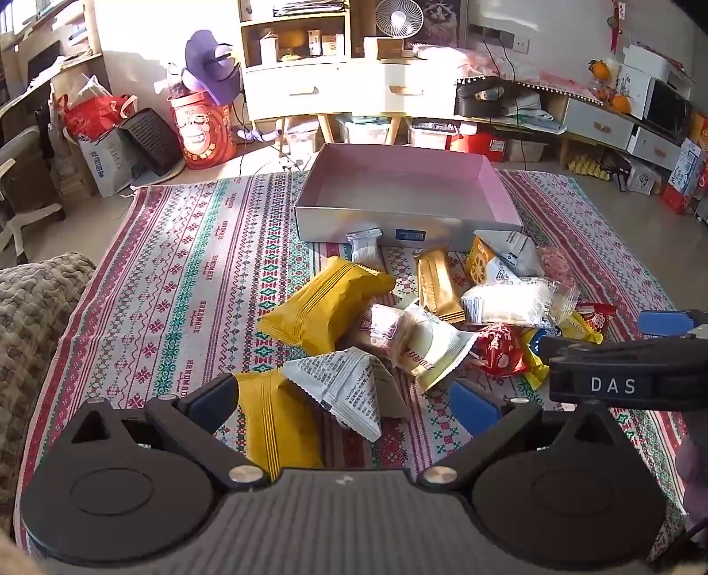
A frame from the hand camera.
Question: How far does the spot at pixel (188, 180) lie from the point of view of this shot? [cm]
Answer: Somewhere near 118.7cm.

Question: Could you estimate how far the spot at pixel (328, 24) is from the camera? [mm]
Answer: Approximately 918mm.

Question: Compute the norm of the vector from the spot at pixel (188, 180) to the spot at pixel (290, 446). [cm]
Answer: Straight line: 131.6cm.

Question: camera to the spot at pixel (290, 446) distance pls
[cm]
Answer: Close to 18.3cm.

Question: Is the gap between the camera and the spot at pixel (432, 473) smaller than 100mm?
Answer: Yep

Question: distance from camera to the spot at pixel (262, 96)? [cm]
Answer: It's about 101.4cm away.

